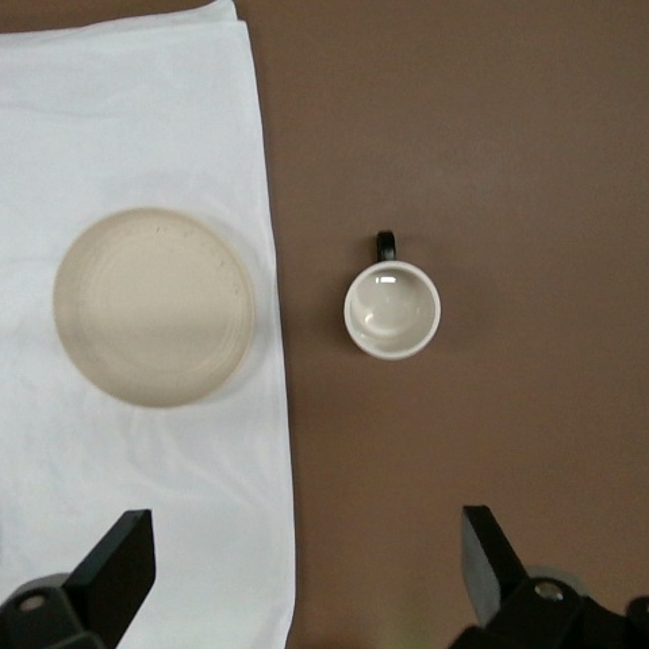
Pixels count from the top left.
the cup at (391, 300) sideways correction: 70 millimetres right
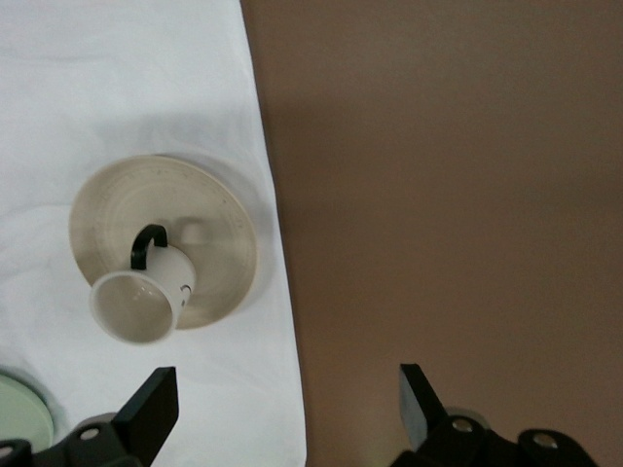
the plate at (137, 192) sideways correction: 194 millimetres left
